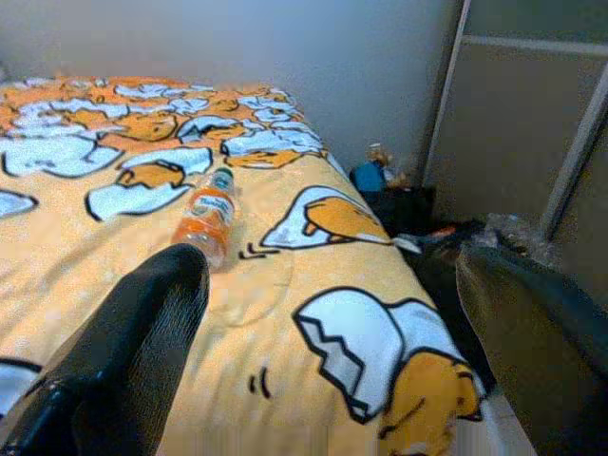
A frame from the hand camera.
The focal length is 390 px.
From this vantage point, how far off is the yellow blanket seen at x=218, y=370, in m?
Looks like 0.308m.
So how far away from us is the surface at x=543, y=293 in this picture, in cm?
Close to 7.3cm.
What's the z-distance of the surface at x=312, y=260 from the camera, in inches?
Maybe 15.8in.
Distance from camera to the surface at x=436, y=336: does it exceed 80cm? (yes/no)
no
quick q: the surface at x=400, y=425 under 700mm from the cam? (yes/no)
yes
